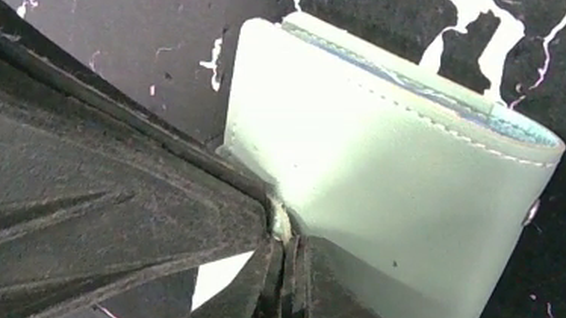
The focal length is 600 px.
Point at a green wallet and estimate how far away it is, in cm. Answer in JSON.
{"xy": [391, 162], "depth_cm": 12.9}
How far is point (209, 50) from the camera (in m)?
0.174
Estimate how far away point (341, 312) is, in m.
0.093
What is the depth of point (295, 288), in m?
0.106
